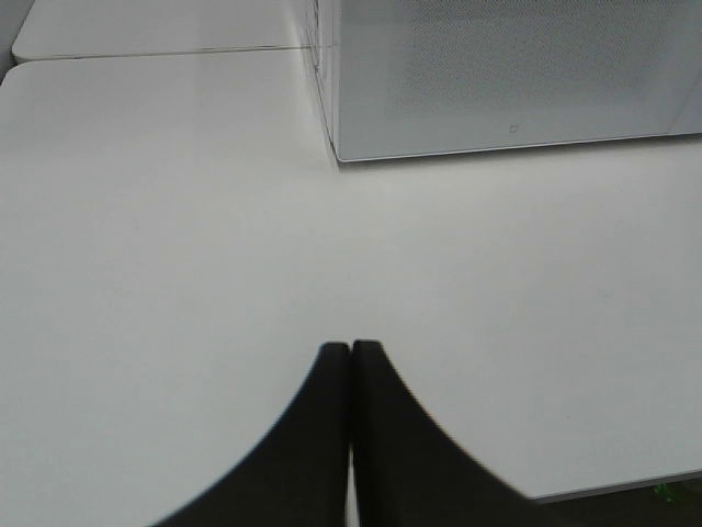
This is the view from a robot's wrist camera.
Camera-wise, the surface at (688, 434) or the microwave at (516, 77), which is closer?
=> Looks like the surface at (688, 434).
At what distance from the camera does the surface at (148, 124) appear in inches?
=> The camera is 23.1 in from the surface at (148, 124).
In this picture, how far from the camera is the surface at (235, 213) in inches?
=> Maybe 19.8 in.
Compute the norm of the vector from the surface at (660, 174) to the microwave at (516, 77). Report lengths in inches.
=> approx 7.6 in
